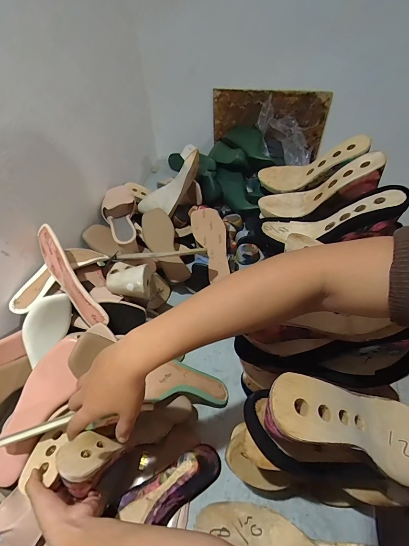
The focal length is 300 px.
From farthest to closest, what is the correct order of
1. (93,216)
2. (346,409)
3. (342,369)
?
(93,216)
(342,369)
(346,409)

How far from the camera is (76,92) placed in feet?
2.170

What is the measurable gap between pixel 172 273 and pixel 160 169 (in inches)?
21.84

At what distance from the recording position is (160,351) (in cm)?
28.6

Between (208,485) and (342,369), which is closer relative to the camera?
(342,369)

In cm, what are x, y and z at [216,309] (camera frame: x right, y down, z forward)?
(1.2, 3.5, 28.3)

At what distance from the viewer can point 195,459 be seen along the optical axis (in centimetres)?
45.0

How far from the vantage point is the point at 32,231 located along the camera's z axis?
1.992 feet

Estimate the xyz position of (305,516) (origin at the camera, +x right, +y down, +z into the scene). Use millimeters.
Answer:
(158, 380, 456)

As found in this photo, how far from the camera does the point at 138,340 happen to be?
29.4cm

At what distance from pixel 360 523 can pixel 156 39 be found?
1.164 metres

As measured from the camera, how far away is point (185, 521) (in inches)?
18.18

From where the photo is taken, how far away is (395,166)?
919mm

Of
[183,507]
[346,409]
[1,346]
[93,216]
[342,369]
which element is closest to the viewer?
[346,409]

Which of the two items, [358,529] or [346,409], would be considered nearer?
[346,409]

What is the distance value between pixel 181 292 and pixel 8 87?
517 millimetres

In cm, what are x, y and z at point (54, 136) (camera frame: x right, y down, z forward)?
(-32.7, -29.7, 65.0)

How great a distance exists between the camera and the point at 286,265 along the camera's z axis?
10.91 inches

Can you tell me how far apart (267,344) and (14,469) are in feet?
1.451

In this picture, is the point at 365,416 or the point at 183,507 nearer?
the point at 365,416

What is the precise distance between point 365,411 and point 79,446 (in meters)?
0.385

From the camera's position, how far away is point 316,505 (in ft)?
1.521

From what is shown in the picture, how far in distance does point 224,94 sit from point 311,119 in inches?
11.41
